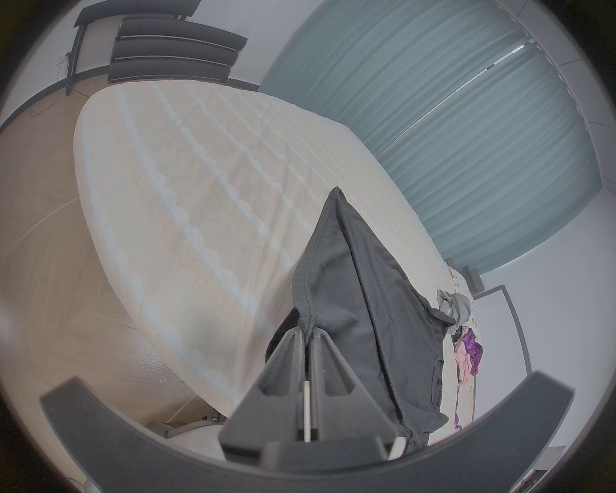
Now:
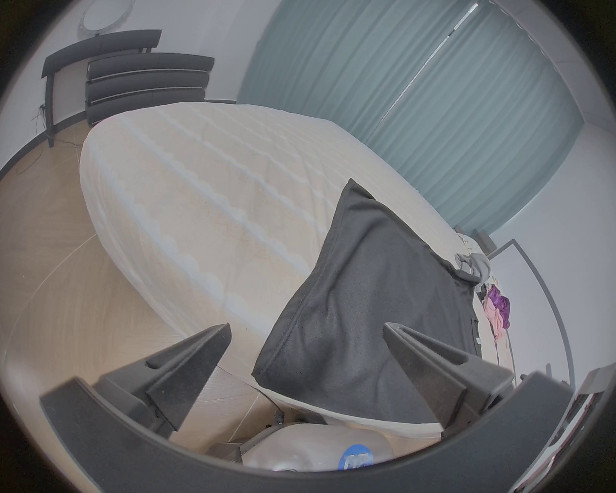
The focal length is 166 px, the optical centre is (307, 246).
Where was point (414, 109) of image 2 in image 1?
[434, 133]
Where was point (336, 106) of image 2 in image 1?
[356, 113]
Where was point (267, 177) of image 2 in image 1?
[233, 175]
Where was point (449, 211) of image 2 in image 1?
[445, 242]
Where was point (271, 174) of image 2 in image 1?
[240, 173]
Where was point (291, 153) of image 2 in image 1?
[277, 152]
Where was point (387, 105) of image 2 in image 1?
[407, 123]
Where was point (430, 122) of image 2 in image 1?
[447, 150]
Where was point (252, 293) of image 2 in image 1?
[167, 303]
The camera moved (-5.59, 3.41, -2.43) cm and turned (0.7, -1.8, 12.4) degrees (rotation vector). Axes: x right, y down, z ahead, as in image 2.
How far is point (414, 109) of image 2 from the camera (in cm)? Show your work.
Match in image 1: (434, 133)
Lens distortion: too large to triangulate
Estimated depth: about 104.4 cm
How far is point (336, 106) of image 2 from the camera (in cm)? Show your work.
Match in image 1: (356, 113)
Lens distortion: too large to triangulate
Estimated depth: about 131.1 cm
